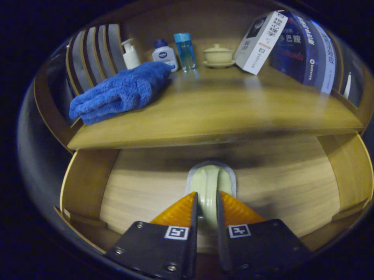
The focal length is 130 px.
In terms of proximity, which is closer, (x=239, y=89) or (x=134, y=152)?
(x=239, y=89)

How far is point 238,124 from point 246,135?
13 millimetres

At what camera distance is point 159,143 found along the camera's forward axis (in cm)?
11.5

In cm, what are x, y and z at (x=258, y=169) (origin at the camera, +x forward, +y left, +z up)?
(17.2, -11.0, -5.3)

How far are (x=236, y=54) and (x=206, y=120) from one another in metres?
0.32

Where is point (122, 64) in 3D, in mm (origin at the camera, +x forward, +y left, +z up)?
(297, 219, 274)

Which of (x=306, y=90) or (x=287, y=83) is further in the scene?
(x=287, y=83)

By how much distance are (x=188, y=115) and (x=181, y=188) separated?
0.426 feet

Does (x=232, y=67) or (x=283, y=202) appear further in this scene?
(x=232, y=67)

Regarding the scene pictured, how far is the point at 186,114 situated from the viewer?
129 millimetres

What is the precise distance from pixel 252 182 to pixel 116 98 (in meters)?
0.23

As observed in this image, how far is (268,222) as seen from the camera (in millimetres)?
54

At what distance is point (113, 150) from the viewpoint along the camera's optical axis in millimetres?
271

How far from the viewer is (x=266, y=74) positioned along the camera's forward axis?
198 millimetres

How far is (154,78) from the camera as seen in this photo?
158mm

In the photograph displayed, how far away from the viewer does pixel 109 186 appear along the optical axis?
22.6 centimetres

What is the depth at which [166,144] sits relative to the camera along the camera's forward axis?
0.12 m

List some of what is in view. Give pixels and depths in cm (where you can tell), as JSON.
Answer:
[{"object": "folded blue towel", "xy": [120, 93], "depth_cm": 13.4}, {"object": "blue cap", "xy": [160, 43]}, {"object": "clear blue bottle", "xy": [185, 50]}, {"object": "white book", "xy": [260, 42]}, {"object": "open drawer", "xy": [142, 190], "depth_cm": 20.1}, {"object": "white pump bottle", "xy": [130, 54]}]
